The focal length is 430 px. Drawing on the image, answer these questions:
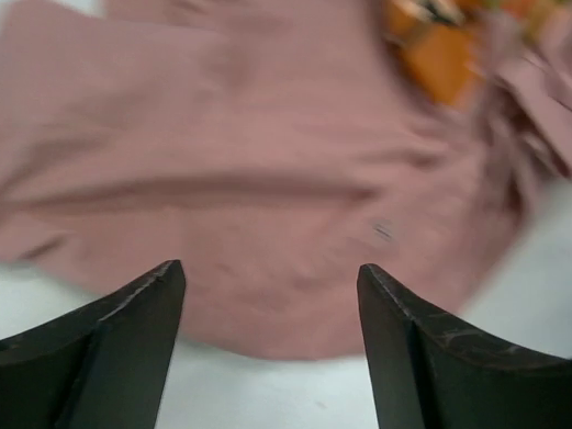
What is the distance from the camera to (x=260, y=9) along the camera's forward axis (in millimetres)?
267

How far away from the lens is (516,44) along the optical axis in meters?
0.276

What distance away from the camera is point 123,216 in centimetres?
25.1

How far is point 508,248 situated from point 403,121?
105 millimetres

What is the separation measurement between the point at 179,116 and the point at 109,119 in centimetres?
4.1

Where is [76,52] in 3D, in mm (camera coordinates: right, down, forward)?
(-125, -97, 256)

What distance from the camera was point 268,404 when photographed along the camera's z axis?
251 mm

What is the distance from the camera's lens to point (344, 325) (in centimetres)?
25.8

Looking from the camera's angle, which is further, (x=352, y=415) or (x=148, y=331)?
(x=352, y=415)

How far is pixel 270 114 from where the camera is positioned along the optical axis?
26.3 centimetres

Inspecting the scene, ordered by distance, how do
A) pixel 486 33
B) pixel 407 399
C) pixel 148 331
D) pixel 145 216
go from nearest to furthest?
1. pixel 407 399
2. pixel 148 331
3. pixel 145 216
4. pixel 486 33

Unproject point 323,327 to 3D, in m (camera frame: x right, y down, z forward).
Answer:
(0.022, 0.068, 0.256)

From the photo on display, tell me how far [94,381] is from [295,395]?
0.190m

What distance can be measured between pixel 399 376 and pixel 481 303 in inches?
7.87

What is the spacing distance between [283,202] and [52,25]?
6.83 inches

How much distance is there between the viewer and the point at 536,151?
271mm

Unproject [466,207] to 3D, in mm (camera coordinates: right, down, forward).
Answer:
(113, -4, 270)

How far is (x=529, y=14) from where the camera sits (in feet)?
0.889

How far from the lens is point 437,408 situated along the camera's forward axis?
71 mm

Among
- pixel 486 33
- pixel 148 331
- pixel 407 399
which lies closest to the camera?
pixel 407 399

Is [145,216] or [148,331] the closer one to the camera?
[148,331]

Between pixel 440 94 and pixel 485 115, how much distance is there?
36 mm
